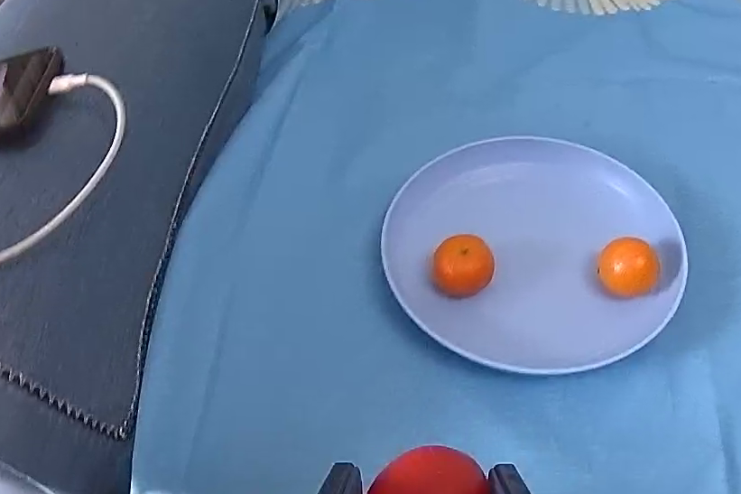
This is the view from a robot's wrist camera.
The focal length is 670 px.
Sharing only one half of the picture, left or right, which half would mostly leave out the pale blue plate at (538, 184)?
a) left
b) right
a
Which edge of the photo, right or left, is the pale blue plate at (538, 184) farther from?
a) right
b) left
b
